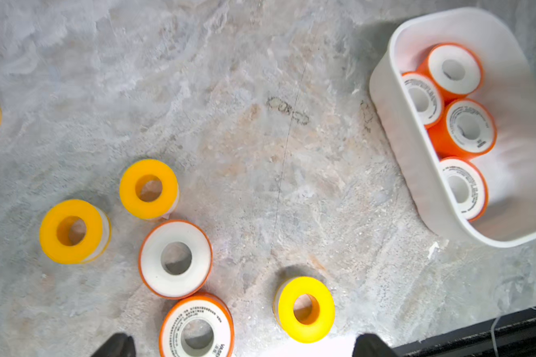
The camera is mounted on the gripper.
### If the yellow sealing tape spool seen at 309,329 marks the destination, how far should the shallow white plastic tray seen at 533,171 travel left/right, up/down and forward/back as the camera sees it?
left 11.6 inches, then down 6.0 inches, then back 2.6 inches

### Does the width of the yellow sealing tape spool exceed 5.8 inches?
no

